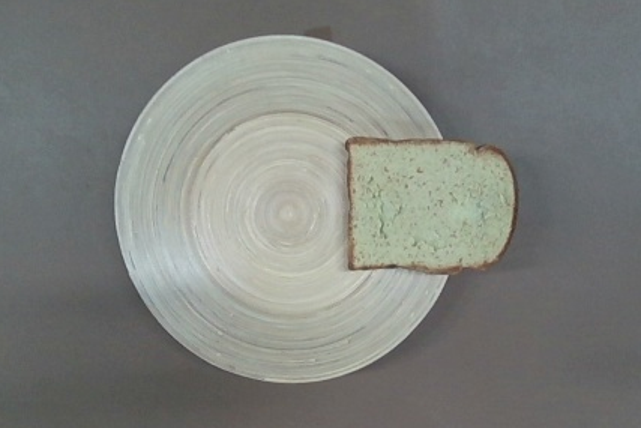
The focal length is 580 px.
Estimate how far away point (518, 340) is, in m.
0.558
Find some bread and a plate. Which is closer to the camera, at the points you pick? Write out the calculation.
Bread: at (431, 200), depth ≈ 48.3 cm
Plate: at (231, 197), depth ≈ 53.6 cm
Depths: 48.3 < 53.6
Answer: bread
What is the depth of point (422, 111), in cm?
48.4
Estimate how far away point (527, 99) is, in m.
0.515
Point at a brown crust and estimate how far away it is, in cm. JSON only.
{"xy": [355, 140], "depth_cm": 49.9}
